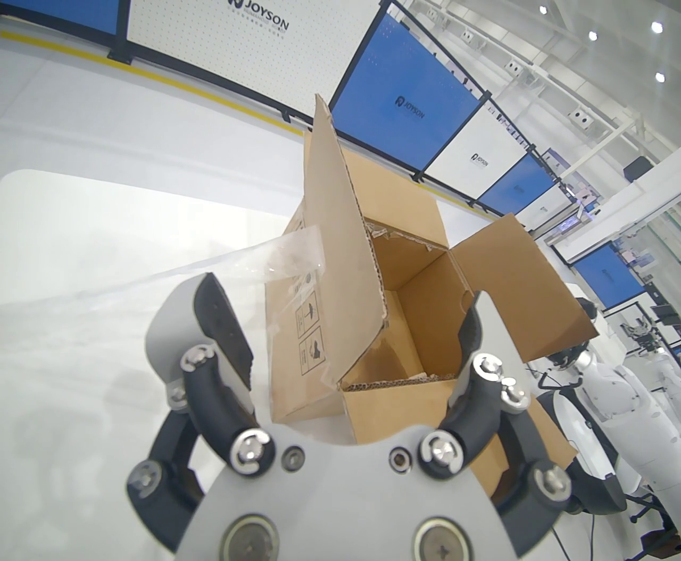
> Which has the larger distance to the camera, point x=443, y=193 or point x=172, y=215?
point x=443, y=193
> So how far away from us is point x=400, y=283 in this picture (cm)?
55
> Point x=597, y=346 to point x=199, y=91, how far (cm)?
300
